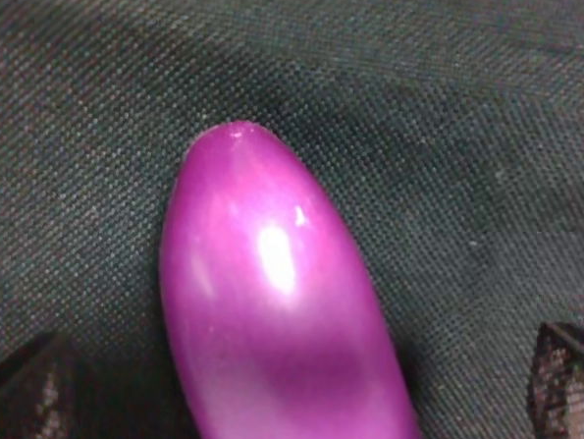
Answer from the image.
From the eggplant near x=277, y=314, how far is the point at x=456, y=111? approx 7.5 cm
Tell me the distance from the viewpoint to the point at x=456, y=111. About 15.6 cm.
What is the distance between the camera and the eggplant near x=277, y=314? The camera is 12.0 cm from the eggplant near x=277, y=314.
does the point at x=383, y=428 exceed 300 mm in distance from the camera no
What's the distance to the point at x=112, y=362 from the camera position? About 16.7 cm.
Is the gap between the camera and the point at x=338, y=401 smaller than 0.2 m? yes
